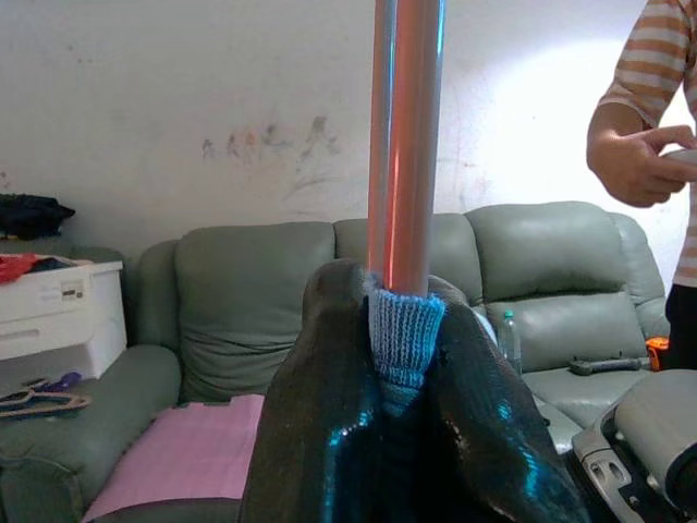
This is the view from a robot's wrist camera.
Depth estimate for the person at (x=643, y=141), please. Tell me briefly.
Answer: Roughly 592 mm from the viewpoint.
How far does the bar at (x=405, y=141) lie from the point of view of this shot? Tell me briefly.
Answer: I'd estimate 67 mm.
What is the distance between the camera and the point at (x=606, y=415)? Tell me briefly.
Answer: Somewhere near 308 mm.
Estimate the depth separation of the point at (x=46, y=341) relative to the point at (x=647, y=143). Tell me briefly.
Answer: Around 428 mm, I think.
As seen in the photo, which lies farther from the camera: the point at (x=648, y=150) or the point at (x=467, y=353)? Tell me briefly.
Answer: The point at (x=648, y=150), it's more distant.
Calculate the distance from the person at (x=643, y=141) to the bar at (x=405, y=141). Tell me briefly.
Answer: About 675 mm.
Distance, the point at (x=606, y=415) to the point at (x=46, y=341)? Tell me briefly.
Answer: It's about 1146 mm.
